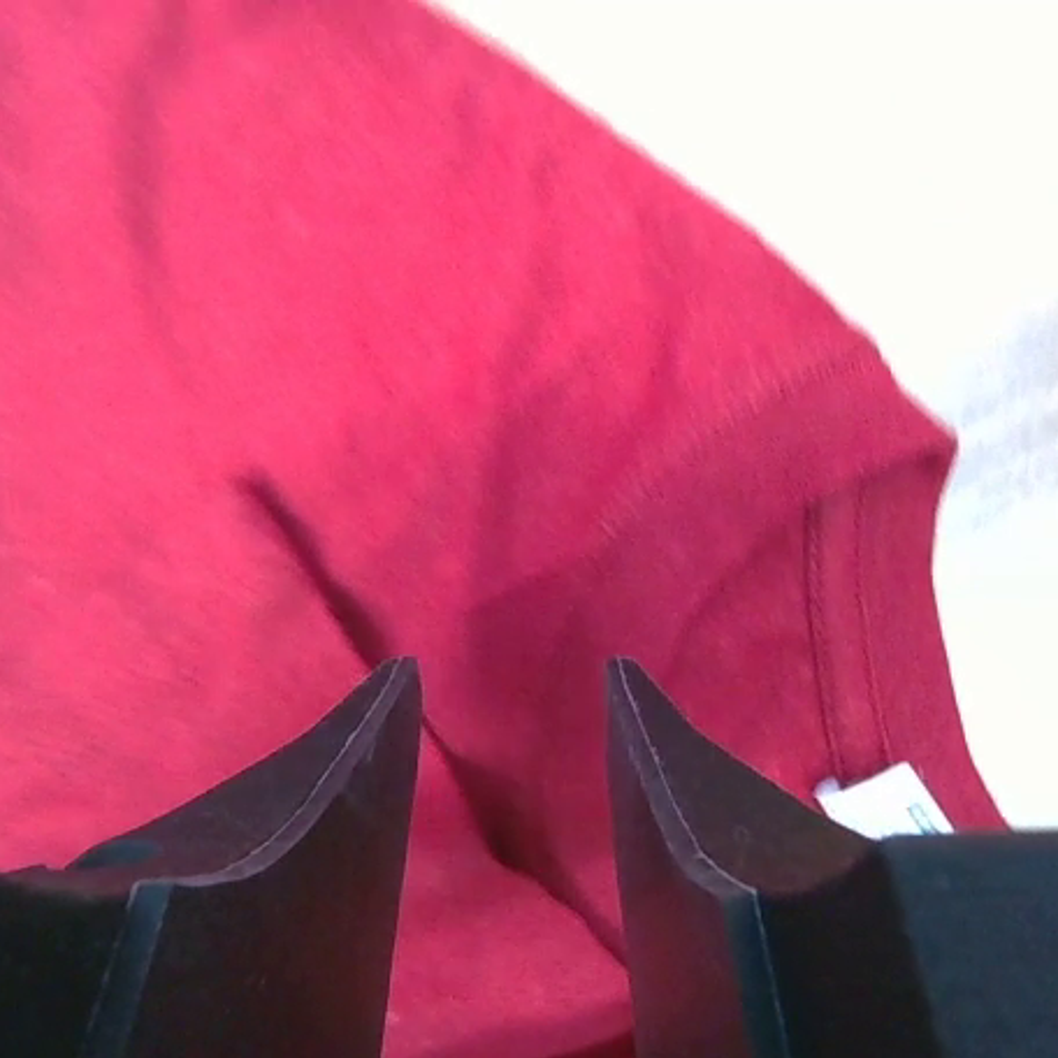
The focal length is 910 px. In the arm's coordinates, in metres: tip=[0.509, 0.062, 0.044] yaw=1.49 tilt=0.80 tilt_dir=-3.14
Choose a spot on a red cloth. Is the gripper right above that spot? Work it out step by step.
Red cloth: pixel (145, 256)
Where the gripper would land: (522, 656)
Gap right in the picture ≈ -0.070 m
Gap up in the picture ≈ 0.075 m
Picture right, in the arm's axes = (cos(yaw), sin(yaw)) = (cos(1.49), sin(1.49)) = (0.081, 0.997)
Picture up, in the arm's axes = (-sin(yaw), cos(yaw)) = (-0.997, 0.081)
Move = gap right * picture right + gap up * picture up = -0.070 * (0.081, 0.997) + 0.075 * (-0.997, 0.081) = (-0.080, -0.064) m
Goal = tip + move = (0.509, 0.062) + (-0.080, -0.064) = (0.429, -0.002) m
Distance to move = sqrt((-0.080)^2 + (-0.064)^2) = 0.102 m
Lined up (within 0.02 m)? 0.102 >= 0.02, so no
